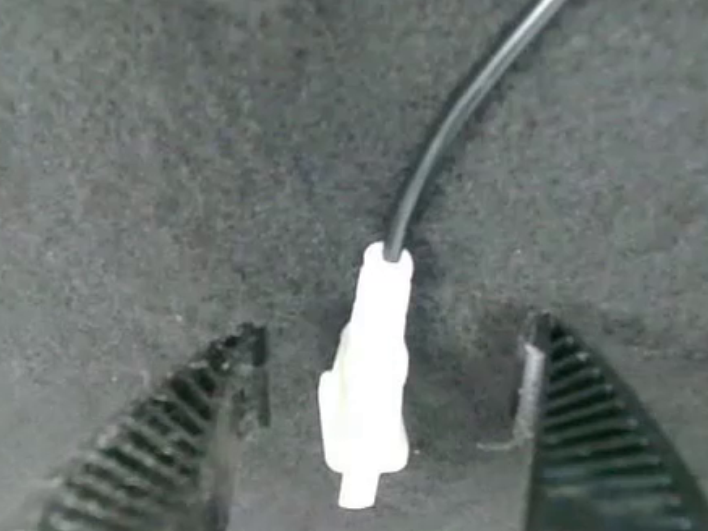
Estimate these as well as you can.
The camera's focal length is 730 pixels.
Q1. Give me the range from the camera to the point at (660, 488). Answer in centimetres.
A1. 9.0 cm.

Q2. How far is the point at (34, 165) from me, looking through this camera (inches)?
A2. 5.1 in.

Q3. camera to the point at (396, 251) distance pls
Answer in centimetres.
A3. 12.3 cm.

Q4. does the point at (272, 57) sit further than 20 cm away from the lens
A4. No.

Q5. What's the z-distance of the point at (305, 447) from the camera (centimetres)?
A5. 16.5 cm.

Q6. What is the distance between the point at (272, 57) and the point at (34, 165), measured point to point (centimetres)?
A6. 5.2 cm.

